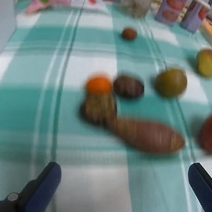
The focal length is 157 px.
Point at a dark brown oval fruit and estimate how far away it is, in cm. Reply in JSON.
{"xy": [128, 86], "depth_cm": 19.4}
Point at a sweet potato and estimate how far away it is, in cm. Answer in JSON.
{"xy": [148, 134], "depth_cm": 15.3}
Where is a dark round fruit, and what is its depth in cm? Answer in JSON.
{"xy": [98, 109], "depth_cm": 16.3}
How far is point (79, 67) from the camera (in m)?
0.219
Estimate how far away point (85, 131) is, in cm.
17.3
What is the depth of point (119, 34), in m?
0.294
